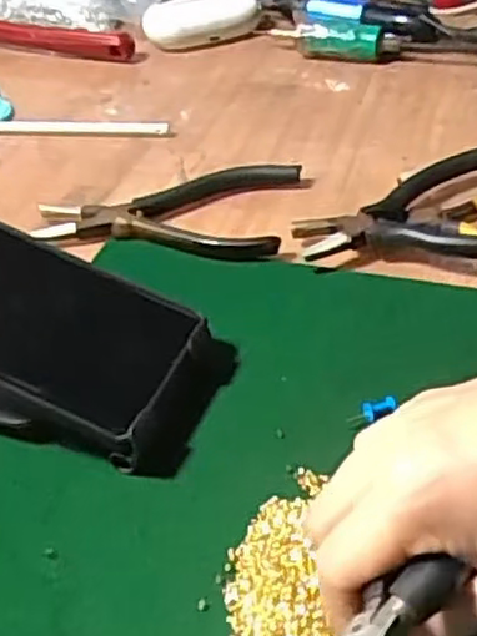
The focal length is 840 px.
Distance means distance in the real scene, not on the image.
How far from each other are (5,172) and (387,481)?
1.195 ft

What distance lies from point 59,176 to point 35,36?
194 millimetres

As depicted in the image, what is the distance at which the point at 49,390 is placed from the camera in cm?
33.5

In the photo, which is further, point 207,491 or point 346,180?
point 346,180

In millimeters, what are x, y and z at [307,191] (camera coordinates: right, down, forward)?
(40, -74, 482)

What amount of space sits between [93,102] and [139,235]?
0.611 ft

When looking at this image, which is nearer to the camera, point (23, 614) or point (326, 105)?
point (23, 614)

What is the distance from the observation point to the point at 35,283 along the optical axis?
1.209ft

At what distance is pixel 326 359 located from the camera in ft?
1.23

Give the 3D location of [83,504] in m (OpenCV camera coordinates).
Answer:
(-0.059, 0.070, 0.334)

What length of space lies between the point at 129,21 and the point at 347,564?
53.1 cm

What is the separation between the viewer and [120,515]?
1.074ft

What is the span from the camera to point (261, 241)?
16.86 inches

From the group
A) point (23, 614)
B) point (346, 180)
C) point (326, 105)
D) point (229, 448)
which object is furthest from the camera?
point (326, 105)

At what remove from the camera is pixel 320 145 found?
0.52 metres

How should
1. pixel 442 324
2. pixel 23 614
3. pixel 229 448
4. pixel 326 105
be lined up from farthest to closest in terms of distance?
1. pixel 326 105
2. pixel 442 324
3. pixel 229 448
4. pixel 23 614

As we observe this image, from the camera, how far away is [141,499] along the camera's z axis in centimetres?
33.1

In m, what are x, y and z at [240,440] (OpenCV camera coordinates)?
(0.001, 0.049, 0.345)

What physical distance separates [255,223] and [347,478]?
208 millimetres

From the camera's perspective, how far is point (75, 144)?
548 millimetres

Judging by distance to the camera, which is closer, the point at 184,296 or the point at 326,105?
the point at 184,296

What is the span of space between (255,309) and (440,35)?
12.19 inches

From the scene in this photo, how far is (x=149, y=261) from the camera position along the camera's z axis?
441 millimetres
